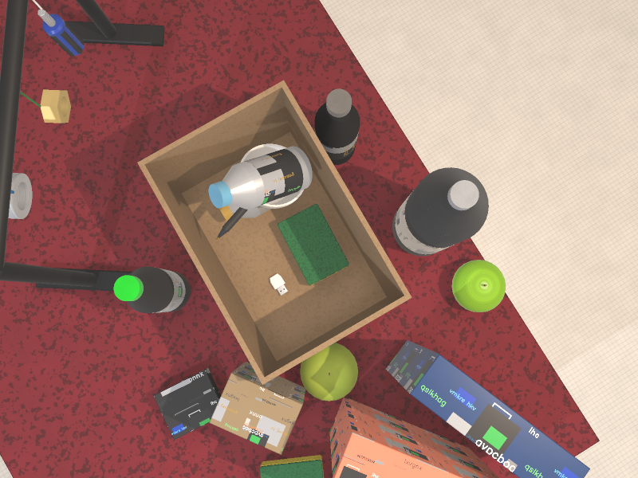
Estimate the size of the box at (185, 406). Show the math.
Actual span ≈ 8.5 cm
Endpoints: (163, 417), (218, 390)
Apparent span = √((218 − 163)² + (417 − 390)²) = 61 px
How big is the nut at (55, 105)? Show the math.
Actual span ≈ 3.7 cm
Endpoints: (55, 90), (55, 122)
Apparent span = 122 − 90 = 32 px
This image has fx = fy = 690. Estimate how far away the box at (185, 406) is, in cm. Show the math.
Distance = focal length × actual span ÷ apparent span = 690 × 8.5 ÷ 61 = 96.1 cm
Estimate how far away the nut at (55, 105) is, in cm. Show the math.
Distance = focal length × actual span ÷ apparent span = 690 × 3.7 ÷ 32 = 79.8 cm
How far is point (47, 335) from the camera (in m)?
1.021
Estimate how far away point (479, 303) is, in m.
0.961
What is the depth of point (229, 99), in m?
1.053
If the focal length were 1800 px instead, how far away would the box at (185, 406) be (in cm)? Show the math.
Distance = focal length × actual span ÷ apparent span = 1800 × 8.5 ÷ 61 = 250.8 cm
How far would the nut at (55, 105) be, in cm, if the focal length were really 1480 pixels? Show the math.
Distance = focal length × actual span ÷ apparent span = 1480 × 3.7 ÷ 32 = 171.1 cm
